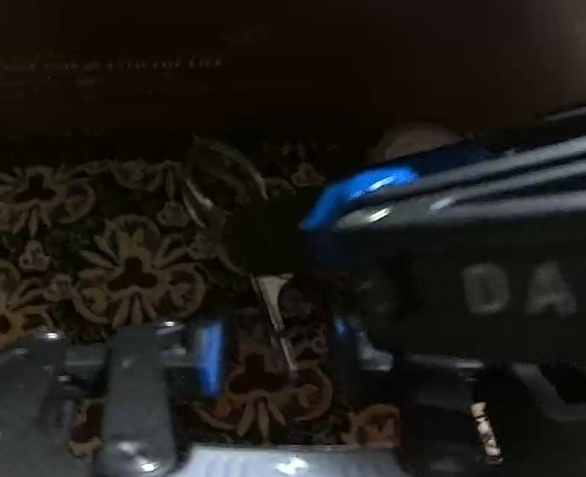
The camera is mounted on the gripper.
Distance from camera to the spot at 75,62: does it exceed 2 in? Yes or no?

yes

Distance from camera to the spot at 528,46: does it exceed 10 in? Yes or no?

no

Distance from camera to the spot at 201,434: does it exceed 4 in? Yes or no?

yes

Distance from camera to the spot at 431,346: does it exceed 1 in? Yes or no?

yes

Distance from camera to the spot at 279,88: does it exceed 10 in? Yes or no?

no

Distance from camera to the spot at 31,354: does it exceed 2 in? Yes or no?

yes

